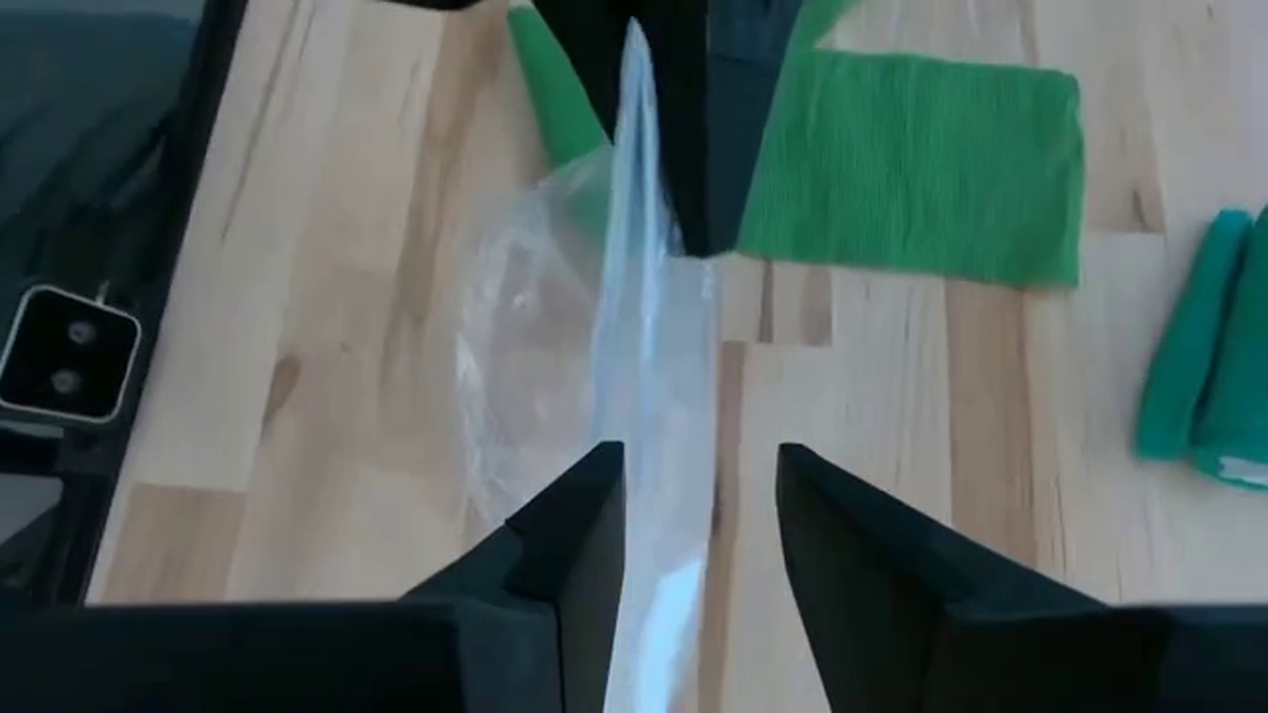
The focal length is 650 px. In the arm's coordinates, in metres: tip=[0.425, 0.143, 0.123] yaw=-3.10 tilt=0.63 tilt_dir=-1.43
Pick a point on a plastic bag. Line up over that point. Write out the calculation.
Plastic bag: pixel (561, 274)
Where the gripper would land: (700, 504)
Error right in the image ≈ -0.055 m
Error up in the image ≈ 0.090 m
Image right, in the arm's axes = (cos(yaw), sin(yaw)) = (cos(-3.10), sin(-3.10)) = (-0.999, -0.042)
Image up, in the arm's axes = (-sin(yaw), cos(yaw)) = (0.042, -0.999)
Move = error right × image right + error up × image up = -0.055 × (-0.999, -0.042) + 0.090 × (0.042, -0.999) = (0.059, -0.088) m
New position = tip + move = (0.425, 0.143) + (0.059, -0.088) = (0.484, 0.055) m
Length of the move = √(0.059² + (-0.088)²) = 0.106 m
Lined up before moving (within 0.02 m)? 0.106 ≥ 0.02, so no
